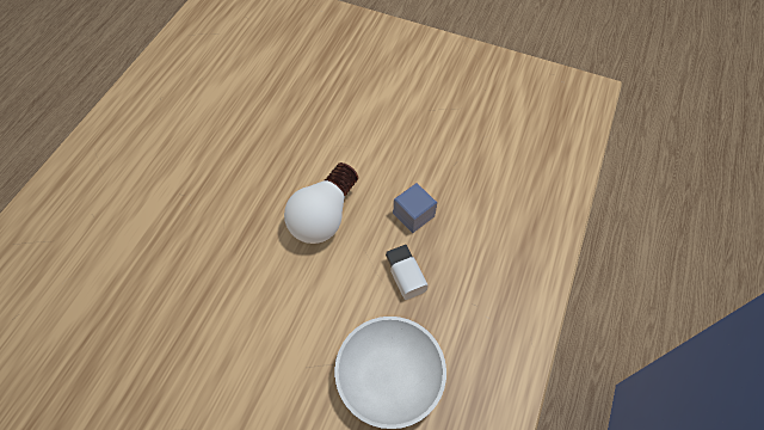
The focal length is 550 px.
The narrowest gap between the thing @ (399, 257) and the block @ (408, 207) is 2.1 centimeters.
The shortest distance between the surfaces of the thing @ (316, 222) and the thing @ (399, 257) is 4.9 centimeters.
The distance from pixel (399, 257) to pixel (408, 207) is 4.8 centimeters.
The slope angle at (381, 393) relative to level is 0 deg.
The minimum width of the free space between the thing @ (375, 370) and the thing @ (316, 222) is 8.7 centimeters.
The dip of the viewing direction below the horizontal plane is 60 deg.
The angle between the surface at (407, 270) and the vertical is 90 deg.
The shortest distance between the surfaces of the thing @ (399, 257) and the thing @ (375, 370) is 2.5 centimeters.
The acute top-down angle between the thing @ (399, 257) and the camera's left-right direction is 67 deg.
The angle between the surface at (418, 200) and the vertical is 90 deg.
